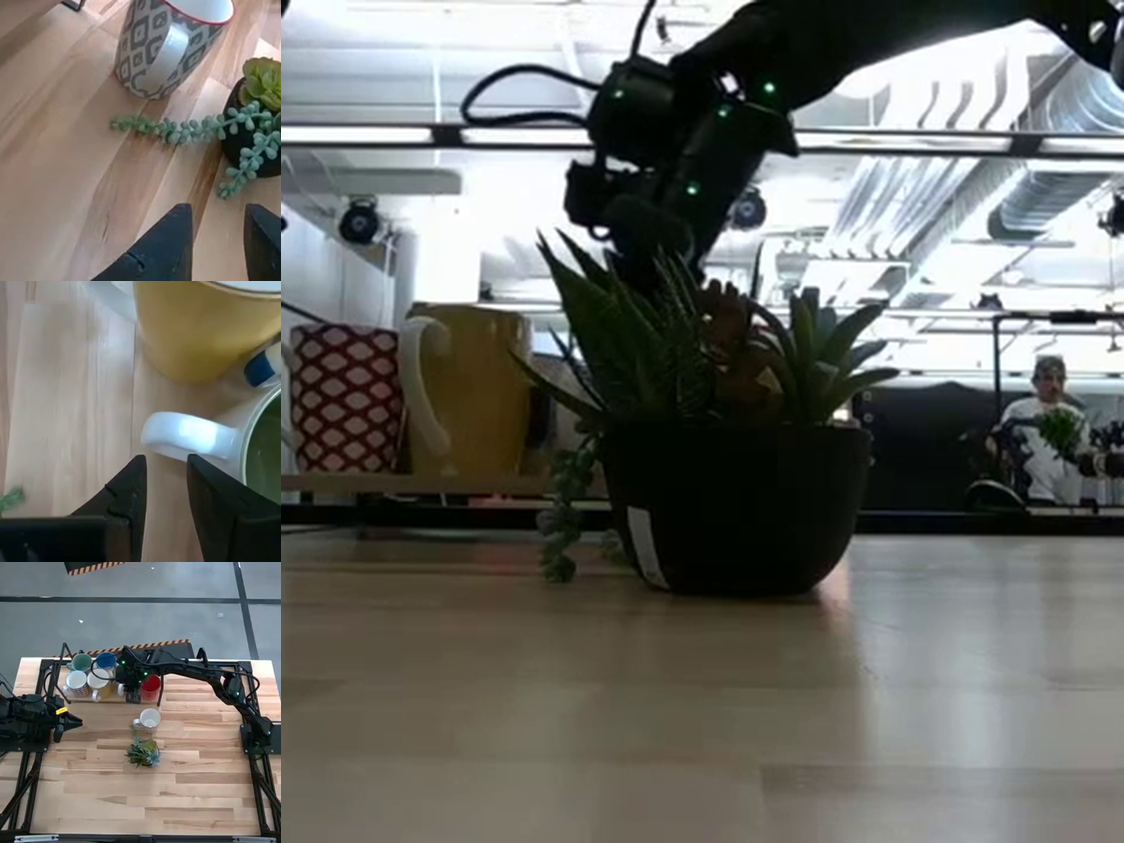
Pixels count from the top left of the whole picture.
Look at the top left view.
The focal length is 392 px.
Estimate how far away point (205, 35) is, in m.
0.310
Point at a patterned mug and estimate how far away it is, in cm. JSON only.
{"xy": [165, 23], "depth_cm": 29.7}
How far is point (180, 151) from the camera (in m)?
0.358
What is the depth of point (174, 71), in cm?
33.3
